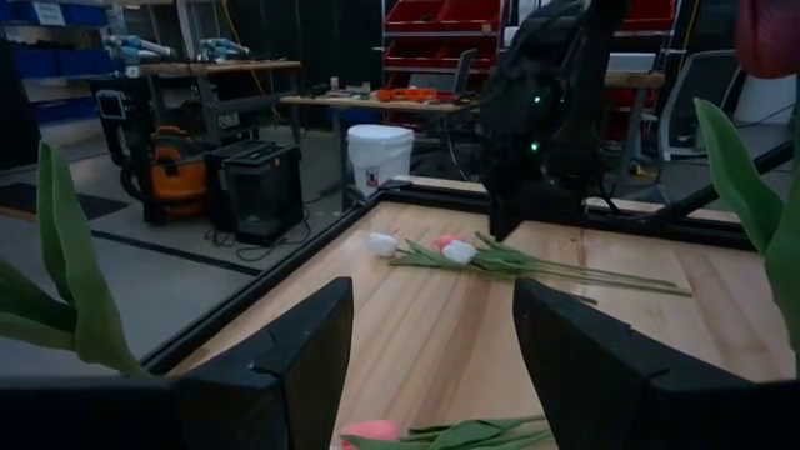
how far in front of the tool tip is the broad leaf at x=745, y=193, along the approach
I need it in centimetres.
Around 6.6 cm to go.

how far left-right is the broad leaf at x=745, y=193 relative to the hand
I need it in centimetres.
That's 13.3 cm to the right.

